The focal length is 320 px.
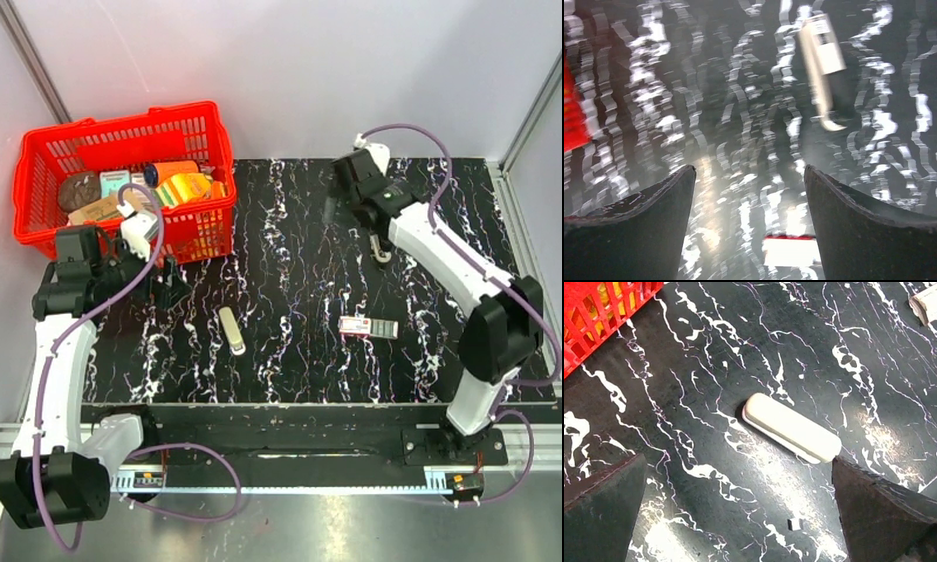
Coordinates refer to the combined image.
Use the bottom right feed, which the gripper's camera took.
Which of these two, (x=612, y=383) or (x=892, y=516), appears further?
(x=612, y=383)

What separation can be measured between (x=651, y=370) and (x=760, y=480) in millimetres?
170

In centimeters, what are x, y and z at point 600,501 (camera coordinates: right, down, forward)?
(-4.8, 2.6, 10.1)

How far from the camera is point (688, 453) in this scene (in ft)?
1.134

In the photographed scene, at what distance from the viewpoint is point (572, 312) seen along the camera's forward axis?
23.7cm

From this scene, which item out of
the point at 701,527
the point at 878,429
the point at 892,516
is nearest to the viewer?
the point at 892,516

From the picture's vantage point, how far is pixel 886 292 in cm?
41.7

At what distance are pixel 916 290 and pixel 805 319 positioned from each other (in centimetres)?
16.4

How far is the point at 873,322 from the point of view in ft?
1.338

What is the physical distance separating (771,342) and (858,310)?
0.404ft

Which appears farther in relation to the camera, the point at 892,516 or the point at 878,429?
the point at 878,429

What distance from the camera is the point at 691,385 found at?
0.355 m

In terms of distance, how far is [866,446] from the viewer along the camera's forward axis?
38.5cm

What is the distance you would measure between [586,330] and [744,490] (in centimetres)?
22.0

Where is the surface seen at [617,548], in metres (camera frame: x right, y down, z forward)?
(-0.049, 0.046, 0.115)

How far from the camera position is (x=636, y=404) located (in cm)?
34.2

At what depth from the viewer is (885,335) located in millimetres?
409
